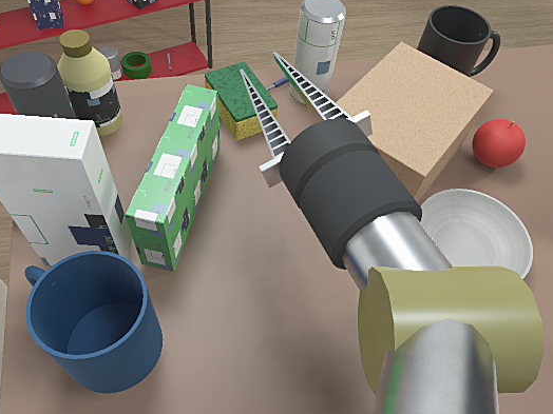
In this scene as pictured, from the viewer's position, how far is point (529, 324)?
252 millimetres

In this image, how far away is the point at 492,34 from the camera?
24.90 inches

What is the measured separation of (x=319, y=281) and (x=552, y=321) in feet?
0.823

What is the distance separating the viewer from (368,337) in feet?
0.953

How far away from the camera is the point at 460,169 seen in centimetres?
62.1

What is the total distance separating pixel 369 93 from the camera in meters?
0.540

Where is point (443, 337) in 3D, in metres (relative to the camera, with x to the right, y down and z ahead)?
(0.082, 0.064, 0.236)

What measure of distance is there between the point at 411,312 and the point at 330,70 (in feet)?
1.427

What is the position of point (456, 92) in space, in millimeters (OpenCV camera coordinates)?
(204, -130, 553)

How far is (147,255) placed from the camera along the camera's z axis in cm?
48.9

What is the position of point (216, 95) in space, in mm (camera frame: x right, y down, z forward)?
(-64, -120, 526)

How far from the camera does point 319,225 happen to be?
324mm

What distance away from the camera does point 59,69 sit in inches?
21.18

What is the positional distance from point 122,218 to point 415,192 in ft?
0.976

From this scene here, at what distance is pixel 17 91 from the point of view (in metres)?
0.462

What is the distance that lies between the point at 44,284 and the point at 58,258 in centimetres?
10.5

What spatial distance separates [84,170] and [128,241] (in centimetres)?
15.5

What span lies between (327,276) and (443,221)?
0.520 ft
